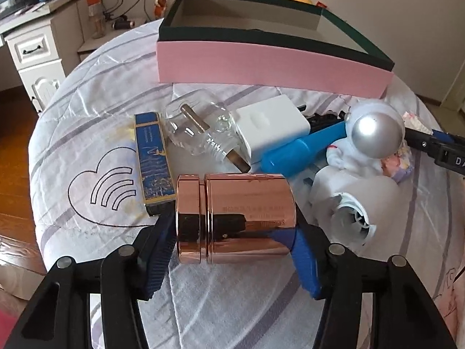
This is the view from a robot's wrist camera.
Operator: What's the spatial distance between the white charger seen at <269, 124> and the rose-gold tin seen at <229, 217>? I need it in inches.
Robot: 3 inches.
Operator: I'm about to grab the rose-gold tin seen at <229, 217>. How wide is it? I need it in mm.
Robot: 51 millimeters.
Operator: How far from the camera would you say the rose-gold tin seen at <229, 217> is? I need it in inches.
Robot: 4 inches.
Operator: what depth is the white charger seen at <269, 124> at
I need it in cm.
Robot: 16 centimeters.
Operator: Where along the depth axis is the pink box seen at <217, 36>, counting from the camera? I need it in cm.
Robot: 19 centimeters.
